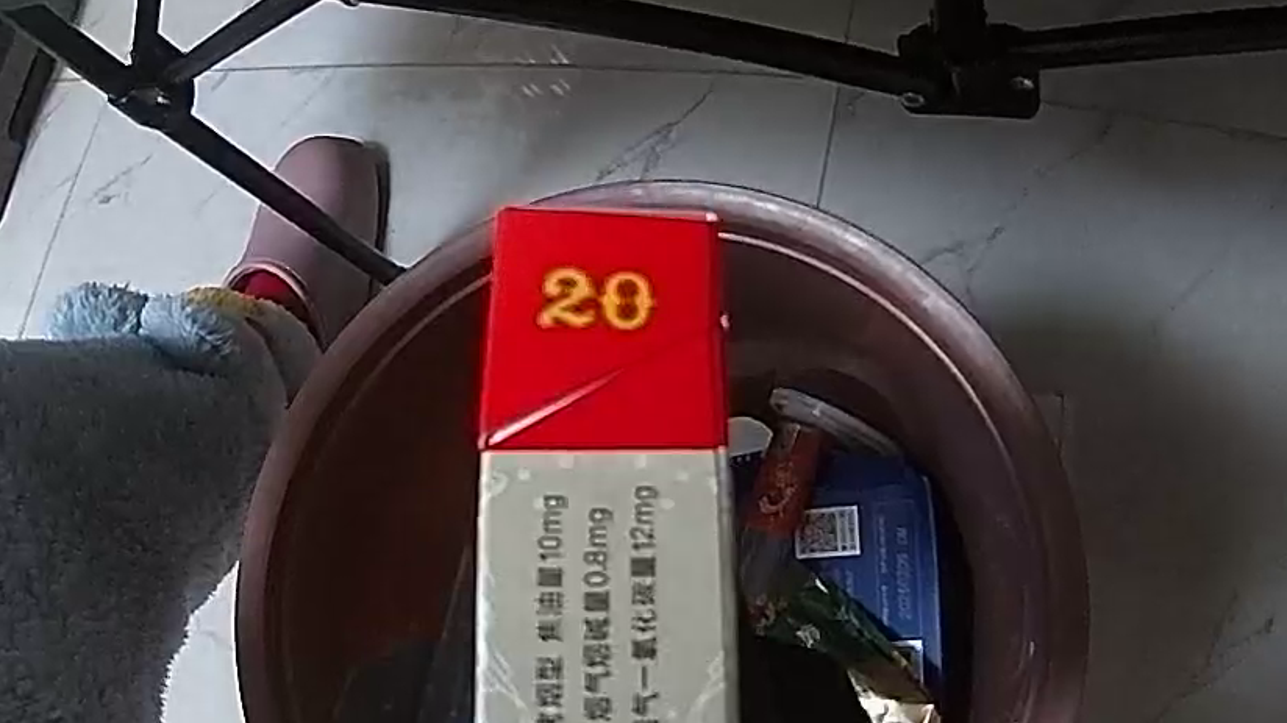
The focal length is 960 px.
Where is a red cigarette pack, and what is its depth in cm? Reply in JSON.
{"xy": [605, 641], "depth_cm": 8.3}
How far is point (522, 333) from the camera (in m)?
0.094
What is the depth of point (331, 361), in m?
0.309
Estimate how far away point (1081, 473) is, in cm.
51.7
